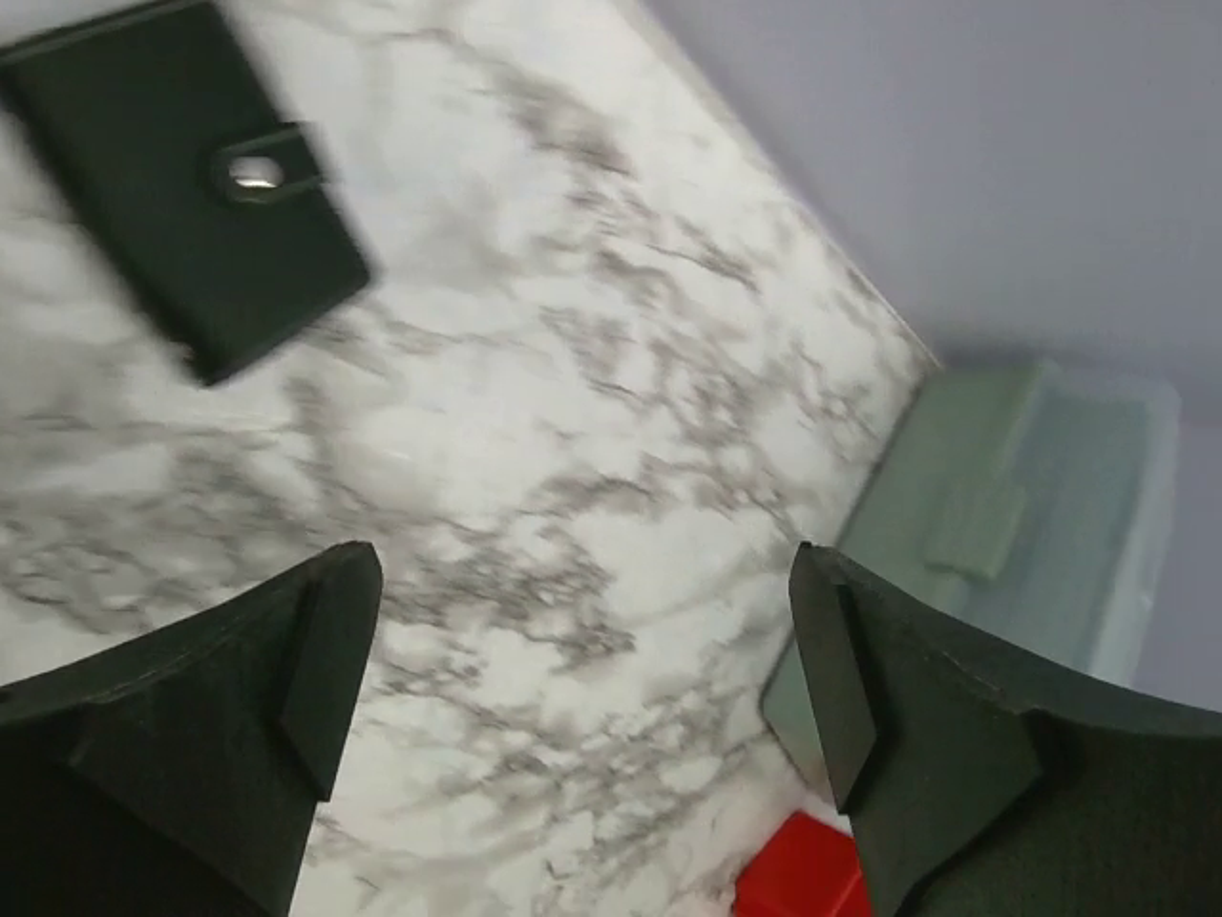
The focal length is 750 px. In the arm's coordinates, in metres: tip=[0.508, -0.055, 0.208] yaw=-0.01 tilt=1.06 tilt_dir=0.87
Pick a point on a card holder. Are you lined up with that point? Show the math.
Card holder: at (159, 132)
Spot straight below the gripper: (216, 474)
Gap right in the image ≈ -0.017 m
Gap up in the image ≈ 0.110 m
Image right, in the arm's axes = (cos(yaw), sin(yaw)) = (cos(-0.01), sin(-0.01)) = (1.000, -0.010)
Image up, in the arm's axes = (-sin(yaw), cos(yaw)) = (0.010, 1.000)
Move = gap right × image right + gap up × image up = -0.017 × (1.000, -0.010) + 0.110 × (0.010, 1.000) = (-0.016, 0.110) m
Target = tip + move = (0.508, -0.055) + (-0.016, 0.110) = (0.492, 0.055) m
Distance to move = √((-0.016)² + 0.110²) = 0.111 m
Lined up (within 0.02 m)? 0.111 ≥ 0.02, so no
